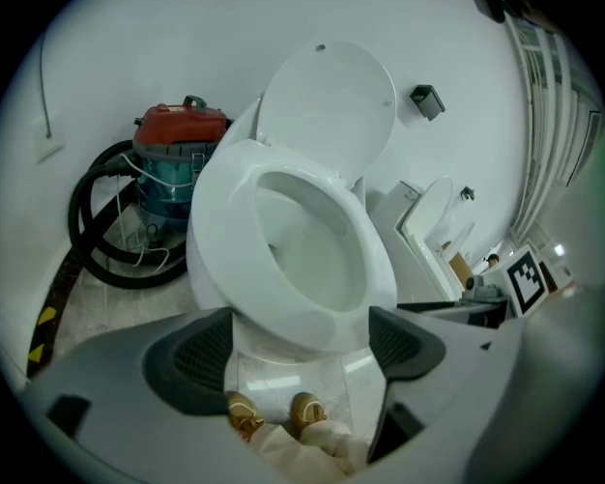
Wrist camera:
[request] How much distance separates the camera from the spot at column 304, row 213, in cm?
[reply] The camera is 42.6 cm from the spot at column 304, row 213.
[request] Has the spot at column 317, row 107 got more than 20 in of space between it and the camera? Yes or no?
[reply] no
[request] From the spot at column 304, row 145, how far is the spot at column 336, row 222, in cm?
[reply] ~23.2 cm
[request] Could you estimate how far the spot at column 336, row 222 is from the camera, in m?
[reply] Looks like 0.400 m.
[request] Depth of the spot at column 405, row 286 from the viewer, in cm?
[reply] 63.1 cm.
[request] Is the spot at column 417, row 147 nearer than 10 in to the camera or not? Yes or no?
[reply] no
